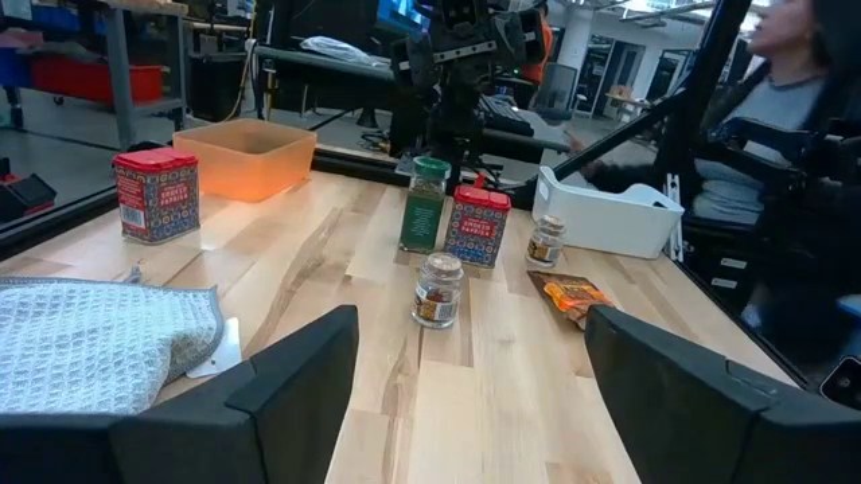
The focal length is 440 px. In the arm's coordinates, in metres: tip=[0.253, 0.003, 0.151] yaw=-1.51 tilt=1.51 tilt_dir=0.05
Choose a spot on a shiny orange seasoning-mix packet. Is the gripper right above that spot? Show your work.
Shiny orange seasoning-mix packet: at (572, 293)
Where the gripper would land: below the image
Error right in the image ≈ 0.171 m
Error up in the image ≈ 0.323 m
Image right, in the arm's axes = (cos(yaw), sin(yaw)) = (cos(-1.51), sin(-1.51)) = (0.061, -0.998)
Image up, in the arm's axes = (-sin(yaw), cos(yaw)) = (0.998, 0.061)
Move = error right × image right + error up × image up = 0.171 × (0.061, -0.998) + 0.323 × (0.998, 0.061) = (0.333, -0.151) m
New position = tip + move = (0.253, 0.003) + (0.333, -0.151) = (0.586, -0.148) m
Distance to move = √(0.333² + (-0.151)²) = 0.366 m
Lined up (within 0.02 m)? 0.366 ≥ 0.02, so no
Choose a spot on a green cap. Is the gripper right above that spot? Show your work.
Green cap: at (432, 168)
Where the gripper would land: below the image
Error right in the image ≈ -0.002 m
Error up in the image ≈ 0.390 m
Image right, in the arm's axes = (cos(yaw), sin(yaw)) = (cos(-1.51), sin(-1.51)) = (0.061, -0.998)
Image up, in the arm's axes = (-sin(yaw), cos(yaw)) = (0.998, 0.061)
Move = error right × image right + error up × image up = -0.002 × (0.061, -0.998) + 0.390 × (0.998, 0.061) = (0.389, 0.026) m
New position = tip + move = (0.253, 0.003) + (0.389, 0.026) = (0.642, 0.029) m
Distance to move = √(0.389² + 0.026²) = 0.390 m
Lined up (within 0.02 m)? 0.390 ≥ 0.02, so no
